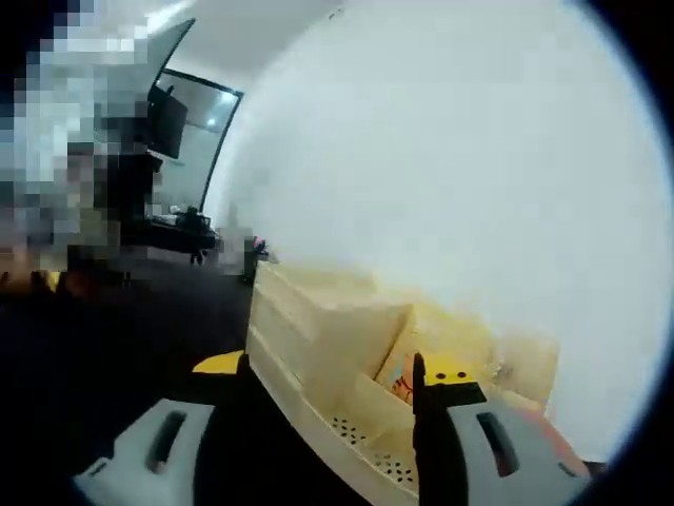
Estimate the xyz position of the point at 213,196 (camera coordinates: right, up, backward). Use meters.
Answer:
(-1.055, 0.486, -1.681)

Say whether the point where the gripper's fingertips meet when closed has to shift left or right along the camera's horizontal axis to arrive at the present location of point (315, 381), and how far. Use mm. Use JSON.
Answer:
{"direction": "left", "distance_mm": 29}

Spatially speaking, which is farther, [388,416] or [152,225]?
[152,225]

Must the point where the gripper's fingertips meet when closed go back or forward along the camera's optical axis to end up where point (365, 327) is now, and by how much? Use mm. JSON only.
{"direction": "forward", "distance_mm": 78}

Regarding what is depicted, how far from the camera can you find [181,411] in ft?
0.146

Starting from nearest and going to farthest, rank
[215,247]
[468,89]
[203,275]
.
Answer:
1. [468,89]
2. [203,275]
3. [215,247]

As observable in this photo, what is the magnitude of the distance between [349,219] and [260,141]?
0.829 metres

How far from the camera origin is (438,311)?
21.8 centimetres

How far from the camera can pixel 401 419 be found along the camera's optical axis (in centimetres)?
15.9

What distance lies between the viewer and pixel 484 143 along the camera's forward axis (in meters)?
0.257

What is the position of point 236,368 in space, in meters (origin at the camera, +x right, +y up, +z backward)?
(-0.045, -0.052, -0.084)

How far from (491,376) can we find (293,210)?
60.3 centimetres

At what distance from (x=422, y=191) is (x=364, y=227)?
5.27 inches

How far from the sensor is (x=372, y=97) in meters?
0.446

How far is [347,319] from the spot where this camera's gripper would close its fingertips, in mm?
58

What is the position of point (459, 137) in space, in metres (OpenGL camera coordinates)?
(0.205, 0.189, -0.289)

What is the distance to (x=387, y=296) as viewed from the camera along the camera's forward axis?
29.0cm

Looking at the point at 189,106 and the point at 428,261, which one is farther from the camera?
the point at 189,106

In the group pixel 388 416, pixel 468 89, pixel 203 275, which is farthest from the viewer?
pixel 203 275

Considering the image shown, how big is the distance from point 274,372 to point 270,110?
1.233m

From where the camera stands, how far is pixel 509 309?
21.8cm

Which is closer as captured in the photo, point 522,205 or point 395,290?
point 522,205

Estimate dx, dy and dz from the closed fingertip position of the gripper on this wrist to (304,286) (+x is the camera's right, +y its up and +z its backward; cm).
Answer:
(-4.4, 1.9, -11.1)

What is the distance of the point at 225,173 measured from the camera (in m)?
1.456

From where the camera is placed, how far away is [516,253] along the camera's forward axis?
0.722ft

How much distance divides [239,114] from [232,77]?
0.680 meters

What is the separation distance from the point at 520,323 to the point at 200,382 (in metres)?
0.325
